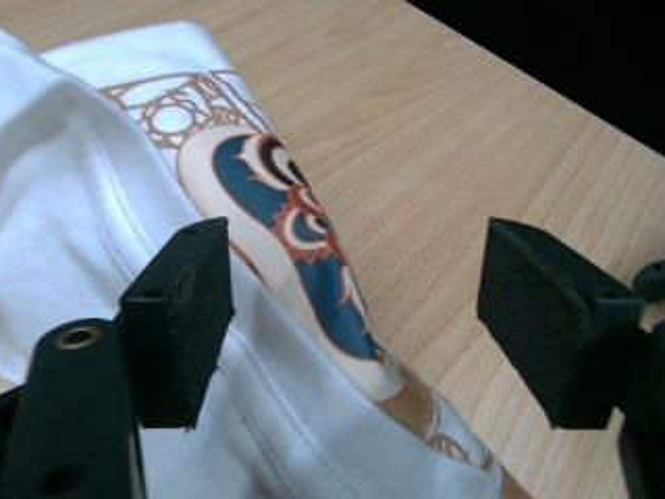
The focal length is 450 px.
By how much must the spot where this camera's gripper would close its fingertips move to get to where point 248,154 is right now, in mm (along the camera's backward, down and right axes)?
(-25, -35, -33)

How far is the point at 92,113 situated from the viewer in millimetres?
120

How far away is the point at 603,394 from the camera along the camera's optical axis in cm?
7.7

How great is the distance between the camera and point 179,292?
7.1 cm

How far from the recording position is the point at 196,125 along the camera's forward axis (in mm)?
141

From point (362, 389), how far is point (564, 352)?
0.144 ft

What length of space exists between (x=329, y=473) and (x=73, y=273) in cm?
8.9

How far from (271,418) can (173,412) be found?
3.5 cm

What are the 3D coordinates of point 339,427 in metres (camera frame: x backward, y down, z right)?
(-0.099, 0.039, 0.002)

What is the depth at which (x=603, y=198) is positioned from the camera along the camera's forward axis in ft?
0.828

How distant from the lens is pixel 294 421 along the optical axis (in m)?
0.102

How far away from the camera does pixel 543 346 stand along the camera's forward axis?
83 mm

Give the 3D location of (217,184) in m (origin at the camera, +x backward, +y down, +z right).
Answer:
(-0.129, -0.019, -0.033)

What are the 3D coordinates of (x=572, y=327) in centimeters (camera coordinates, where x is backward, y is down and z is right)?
(-7.5, 1.3, 3.9)

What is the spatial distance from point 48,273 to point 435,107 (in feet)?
0.720

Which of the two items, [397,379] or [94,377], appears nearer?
[94,377]

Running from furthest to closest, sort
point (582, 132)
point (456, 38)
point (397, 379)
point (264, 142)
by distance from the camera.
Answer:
point (456, 38), point (582, 132), point (264, 142), point (397, 379)

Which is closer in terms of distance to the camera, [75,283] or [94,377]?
[94,377]

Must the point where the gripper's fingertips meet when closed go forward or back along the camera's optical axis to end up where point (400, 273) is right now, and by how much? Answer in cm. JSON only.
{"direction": "forward", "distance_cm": 9.2}

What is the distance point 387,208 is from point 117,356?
0.172m

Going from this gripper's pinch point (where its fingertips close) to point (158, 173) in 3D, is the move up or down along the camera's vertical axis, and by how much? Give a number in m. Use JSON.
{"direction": "up", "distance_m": 0.027}

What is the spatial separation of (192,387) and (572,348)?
6.3cm

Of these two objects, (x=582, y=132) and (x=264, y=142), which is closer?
(x=264, y=142)

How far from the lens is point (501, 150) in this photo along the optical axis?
258 mm

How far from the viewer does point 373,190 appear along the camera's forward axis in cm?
22.6

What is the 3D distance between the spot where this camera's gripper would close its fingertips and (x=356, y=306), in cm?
0.8

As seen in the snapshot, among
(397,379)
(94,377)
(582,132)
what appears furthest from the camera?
(582,132)
